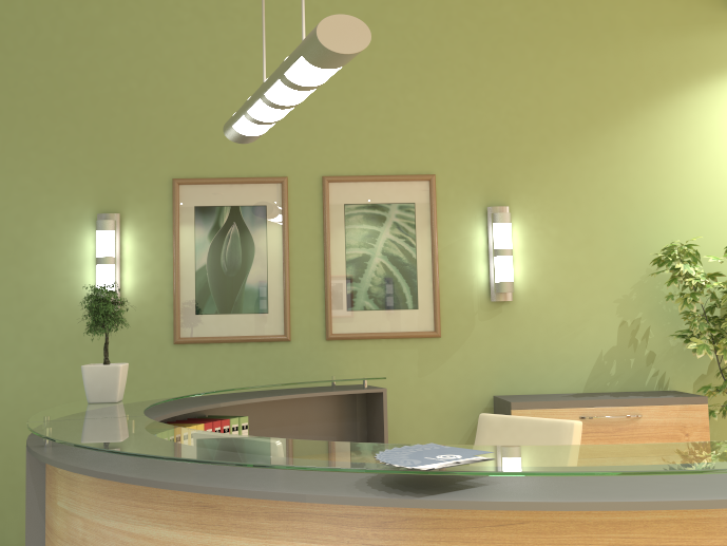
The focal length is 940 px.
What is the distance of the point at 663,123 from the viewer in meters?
5.90

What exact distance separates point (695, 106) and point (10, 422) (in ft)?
15.2

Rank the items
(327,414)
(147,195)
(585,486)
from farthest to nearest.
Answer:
(147,195), (327,414), (585,486)

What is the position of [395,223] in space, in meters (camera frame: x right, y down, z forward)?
(0.19, -0.31, 5.73)

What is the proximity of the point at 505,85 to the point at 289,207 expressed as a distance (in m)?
1.56

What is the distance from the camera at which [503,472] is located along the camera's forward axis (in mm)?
1937

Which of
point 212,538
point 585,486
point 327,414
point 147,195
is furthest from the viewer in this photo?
point 147,195

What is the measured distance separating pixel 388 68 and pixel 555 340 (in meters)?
1.97

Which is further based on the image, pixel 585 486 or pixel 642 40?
pixel 642 40

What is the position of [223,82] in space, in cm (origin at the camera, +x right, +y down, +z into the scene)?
(-86, -117, 570)

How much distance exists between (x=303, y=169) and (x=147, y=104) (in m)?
1.04

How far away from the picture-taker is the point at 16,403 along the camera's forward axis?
217 inches

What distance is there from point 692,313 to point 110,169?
3.54 m

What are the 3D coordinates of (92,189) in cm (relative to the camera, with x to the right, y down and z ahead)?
(-164, -50, 560)

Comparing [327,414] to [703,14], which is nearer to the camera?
[327,414]

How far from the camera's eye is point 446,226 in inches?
227

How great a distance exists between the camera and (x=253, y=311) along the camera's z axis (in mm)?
5641

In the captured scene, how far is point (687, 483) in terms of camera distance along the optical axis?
6.89 feet

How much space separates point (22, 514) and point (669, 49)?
15.9 feet

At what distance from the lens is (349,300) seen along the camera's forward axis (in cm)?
569

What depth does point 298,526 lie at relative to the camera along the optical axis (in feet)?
7.06

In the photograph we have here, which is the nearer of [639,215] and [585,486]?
[585,486]

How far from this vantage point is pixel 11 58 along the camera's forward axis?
561cm
